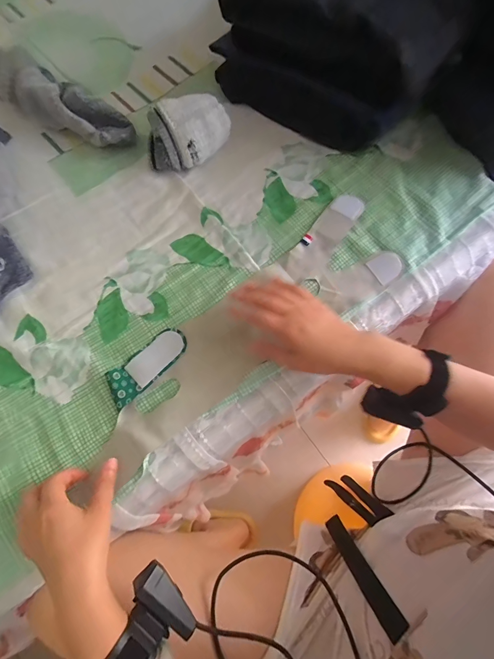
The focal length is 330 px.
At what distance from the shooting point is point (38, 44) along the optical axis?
2.030 ft

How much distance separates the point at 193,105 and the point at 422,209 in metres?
0.357

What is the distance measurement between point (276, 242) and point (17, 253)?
367 mm

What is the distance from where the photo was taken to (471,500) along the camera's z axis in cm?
42.3

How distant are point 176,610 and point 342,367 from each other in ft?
0.947

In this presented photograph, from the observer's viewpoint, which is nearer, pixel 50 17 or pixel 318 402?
pixel 318 402

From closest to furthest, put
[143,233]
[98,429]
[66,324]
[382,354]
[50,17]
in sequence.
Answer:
1. [382,354]
2. [98,429]
3. [66,324]
4. [143,233]
5. [50,17]

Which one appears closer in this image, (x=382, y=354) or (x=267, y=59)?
(x=382, y=354)

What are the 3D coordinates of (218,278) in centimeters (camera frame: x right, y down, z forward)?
(-4.0, -7.1, 46.0)

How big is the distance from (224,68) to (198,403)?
1.794 feet

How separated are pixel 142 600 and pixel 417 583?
0.268 metres

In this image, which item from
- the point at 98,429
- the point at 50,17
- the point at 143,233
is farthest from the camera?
the point at 50,17

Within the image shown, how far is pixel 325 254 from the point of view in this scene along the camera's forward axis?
45.7cm

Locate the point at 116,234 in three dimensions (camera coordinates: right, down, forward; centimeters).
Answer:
(-19.7, -14.3, 49.5)

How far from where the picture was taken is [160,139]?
479 millimetres

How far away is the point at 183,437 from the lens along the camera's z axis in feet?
1.302

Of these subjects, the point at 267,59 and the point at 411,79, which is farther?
the point at 267,59

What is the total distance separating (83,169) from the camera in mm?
530

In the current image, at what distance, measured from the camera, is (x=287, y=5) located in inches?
16.47

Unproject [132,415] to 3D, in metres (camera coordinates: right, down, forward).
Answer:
(-0.139, 0.104, 0.400)

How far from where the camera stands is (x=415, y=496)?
43.9 cm

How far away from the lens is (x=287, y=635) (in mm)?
384

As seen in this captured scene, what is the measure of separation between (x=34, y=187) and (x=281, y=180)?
389 mm
